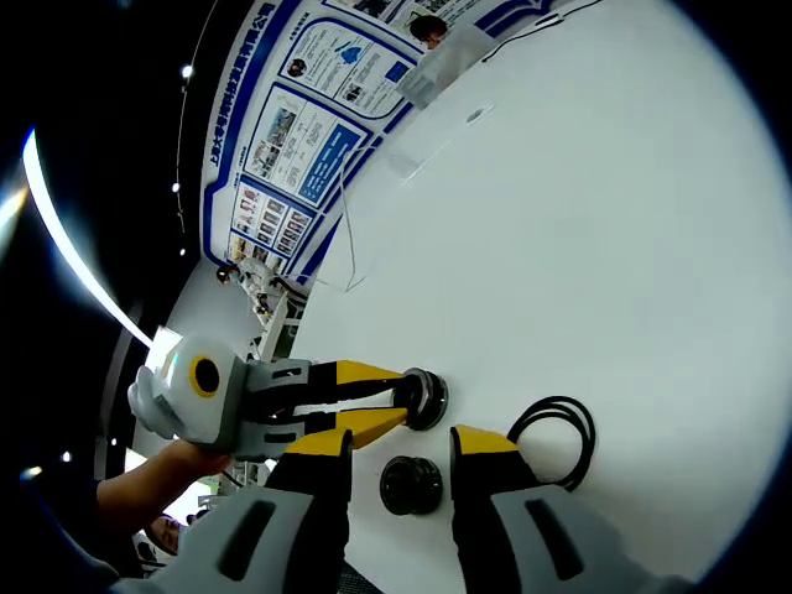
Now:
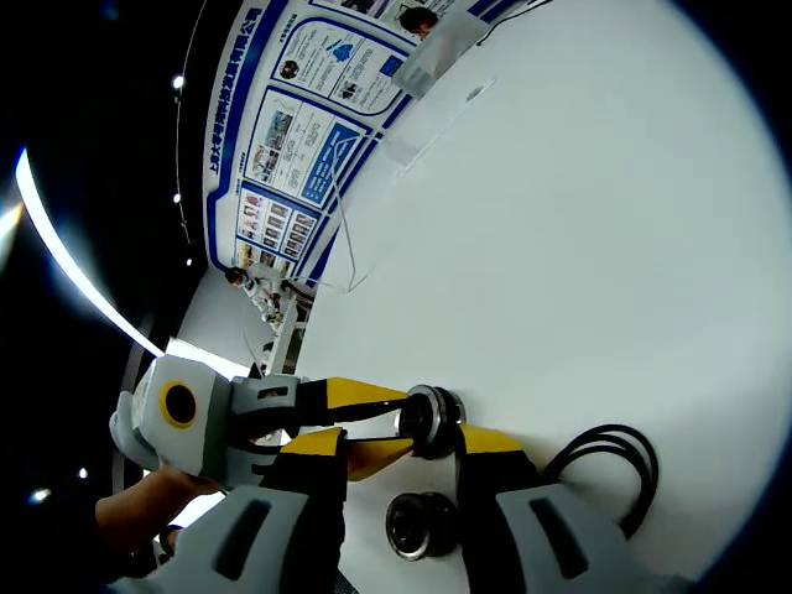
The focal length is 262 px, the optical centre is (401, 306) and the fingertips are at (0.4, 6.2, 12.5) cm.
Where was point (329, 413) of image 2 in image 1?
[338, 389]
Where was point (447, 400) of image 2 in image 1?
[434, 381]
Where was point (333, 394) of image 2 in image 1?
[341, 373]
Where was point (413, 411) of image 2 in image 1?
[407, 389]
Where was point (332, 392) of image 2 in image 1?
[340, 372]
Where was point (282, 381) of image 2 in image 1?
[295, 364]
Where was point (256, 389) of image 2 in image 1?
[271, 370]
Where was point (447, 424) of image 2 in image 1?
[433, 400]
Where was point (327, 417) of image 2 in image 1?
[335, 394]
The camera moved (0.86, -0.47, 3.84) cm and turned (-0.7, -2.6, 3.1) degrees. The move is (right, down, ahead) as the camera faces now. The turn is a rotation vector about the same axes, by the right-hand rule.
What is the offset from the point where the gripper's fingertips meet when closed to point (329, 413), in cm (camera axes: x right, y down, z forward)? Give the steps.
Match in image 1: (338, 389)
Lens distortion: too large to triangulate
Depth ≈ 14.0 cm
Right of the camera ≈ -4.2 cm
Down from the camera ≈ 6.3 cm
Offset = (right, down, depth) − fingertips = (-4.2, 6.3, 14.0) − (0.4, 6.2, 12.5) = (-4.6, 0.1, 1.5) cm
Between the fingers? maybe
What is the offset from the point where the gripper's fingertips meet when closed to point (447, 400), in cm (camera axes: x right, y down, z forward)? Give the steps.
Match in image 1: (434, 381)
Lens distortion: too large to triangulate
Depth ≈ 13.3 cm
Right of the camera ≈ 2.5 cm
Down from the camera ≈ 5.1 cm
Offset = (right, down, depth) − fingertips = (2.5, 5.1, 13.3) − (0.4, 6.2, 12.5) = (2.1, -1.1, 0.8) cm
Between the fingers? maybe
